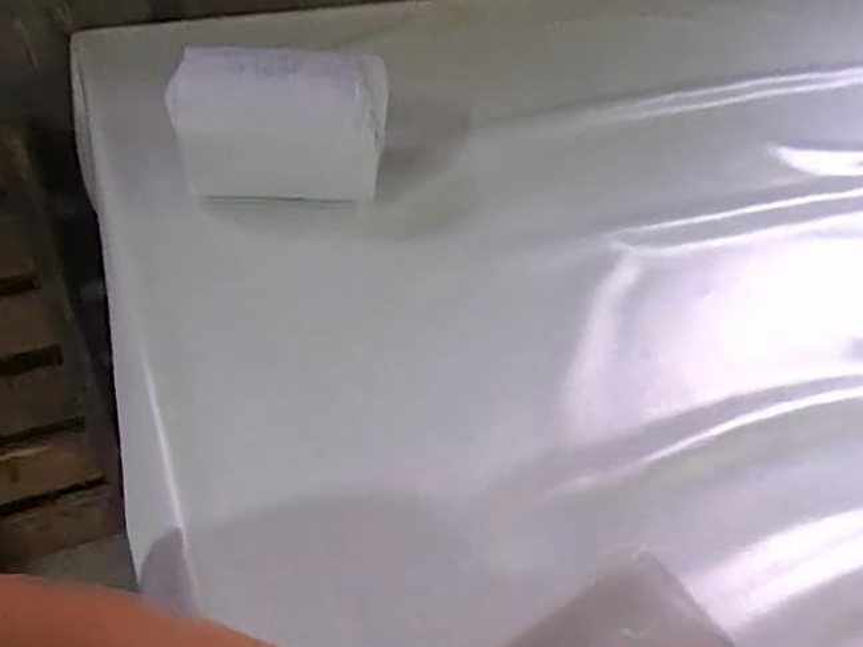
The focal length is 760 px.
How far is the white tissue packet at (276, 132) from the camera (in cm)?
70.0
